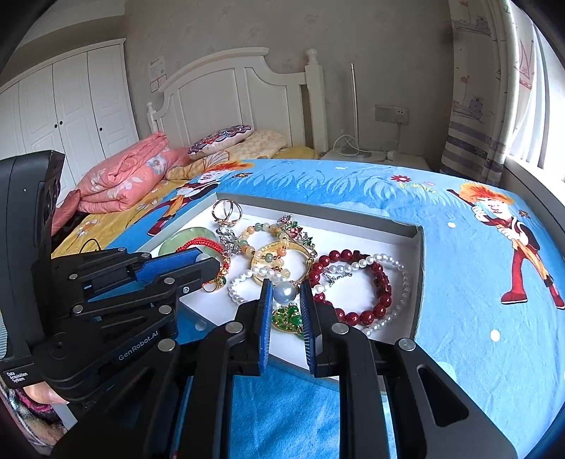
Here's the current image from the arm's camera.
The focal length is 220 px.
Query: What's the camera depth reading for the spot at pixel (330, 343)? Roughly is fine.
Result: 7 cm
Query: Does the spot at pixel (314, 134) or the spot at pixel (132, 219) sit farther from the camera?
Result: the spot at pixel (314, 134)
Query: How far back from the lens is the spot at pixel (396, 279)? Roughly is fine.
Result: 18 cm
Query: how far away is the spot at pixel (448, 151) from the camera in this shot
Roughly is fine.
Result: 62 cm
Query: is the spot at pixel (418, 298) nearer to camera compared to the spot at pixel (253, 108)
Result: yes
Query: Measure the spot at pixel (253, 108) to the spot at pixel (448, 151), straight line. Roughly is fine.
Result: 105 cm
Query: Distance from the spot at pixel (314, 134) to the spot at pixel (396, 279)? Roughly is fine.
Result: 106 cm
